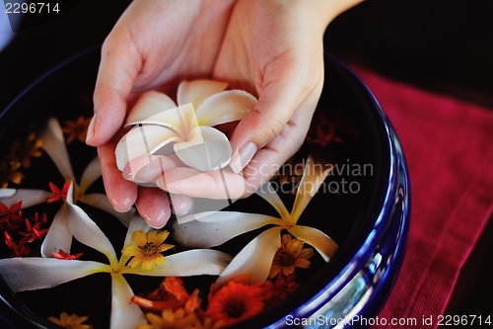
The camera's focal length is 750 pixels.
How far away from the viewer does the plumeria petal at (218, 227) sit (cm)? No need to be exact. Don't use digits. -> Thirty-six centimetres.
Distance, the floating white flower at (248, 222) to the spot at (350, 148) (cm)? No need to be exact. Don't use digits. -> Seven centimetres.
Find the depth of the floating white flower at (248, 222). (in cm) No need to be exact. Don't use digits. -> Thirty-six centimetres.
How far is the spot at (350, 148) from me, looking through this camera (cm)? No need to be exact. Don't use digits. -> Thirty-nine centimetres.
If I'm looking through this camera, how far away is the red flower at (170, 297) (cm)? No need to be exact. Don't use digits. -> Thirty-four centimetres.
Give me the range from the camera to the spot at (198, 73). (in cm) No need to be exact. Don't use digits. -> Forty-five centimetres.
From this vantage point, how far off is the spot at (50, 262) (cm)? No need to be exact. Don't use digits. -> Thirty-five centimetres.
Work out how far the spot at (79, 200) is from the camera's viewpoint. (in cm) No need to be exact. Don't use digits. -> Thirty-eight centimetres.
